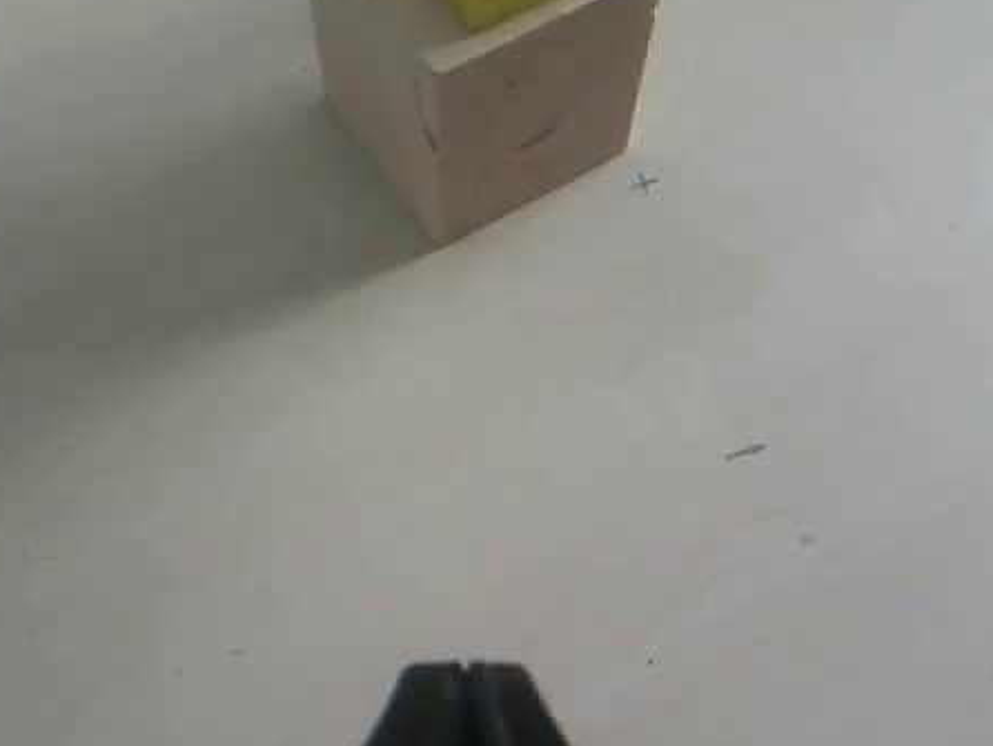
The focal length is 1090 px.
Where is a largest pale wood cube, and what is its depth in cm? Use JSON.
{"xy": [479, 123], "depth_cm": 32.4}
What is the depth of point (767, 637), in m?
0.31
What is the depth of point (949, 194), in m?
0.38
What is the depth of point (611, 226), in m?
0.37
